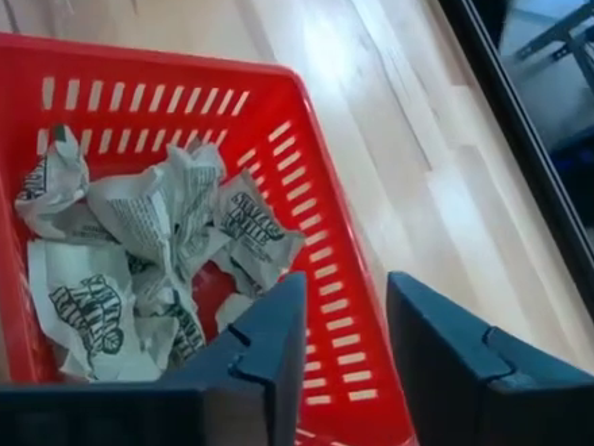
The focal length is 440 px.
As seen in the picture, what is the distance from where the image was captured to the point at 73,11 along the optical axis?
7.92 inches

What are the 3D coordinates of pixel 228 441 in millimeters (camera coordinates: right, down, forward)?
(-6, 19, 38)

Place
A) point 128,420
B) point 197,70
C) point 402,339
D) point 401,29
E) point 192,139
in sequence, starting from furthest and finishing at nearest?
point 401,29, point 192,139, point 197,70, point 402,339, point 128,420

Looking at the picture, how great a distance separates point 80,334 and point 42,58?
0.269 feet

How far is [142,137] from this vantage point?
0.568ft

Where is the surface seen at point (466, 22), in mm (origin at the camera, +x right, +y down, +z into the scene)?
(156, -184, 395)

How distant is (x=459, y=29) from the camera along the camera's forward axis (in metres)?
0.401

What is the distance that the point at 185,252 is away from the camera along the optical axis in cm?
16.8

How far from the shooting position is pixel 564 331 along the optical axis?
33.1cm

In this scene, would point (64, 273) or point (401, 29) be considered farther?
point (401, 29)

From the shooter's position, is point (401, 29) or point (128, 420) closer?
point (128, 420)

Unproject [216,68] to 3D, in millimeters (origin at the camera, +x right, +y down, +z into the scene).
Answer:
(-29, -56, 161)

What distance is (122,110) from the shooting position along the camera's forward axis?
159 millimetres

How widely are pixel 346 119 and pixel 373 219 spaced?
67 millimetres

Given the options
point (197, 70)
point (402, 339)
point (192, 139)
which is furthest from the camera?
point (192, 139)

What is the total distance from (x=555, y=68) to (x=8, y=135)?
331.5 centimetres

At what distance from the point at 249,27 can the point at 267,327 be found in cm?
22.8

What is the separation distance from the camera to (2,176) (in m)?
0.113

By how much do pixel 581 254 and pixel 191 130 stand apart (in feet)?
1.135

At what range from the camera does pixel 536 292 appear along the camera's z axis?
329mm

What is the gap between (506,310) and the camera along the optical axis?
0.984 feet

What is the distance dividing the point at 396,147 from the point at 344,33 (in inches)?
3.57

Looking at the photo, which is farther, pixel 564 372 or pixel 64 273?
pixel 64 273
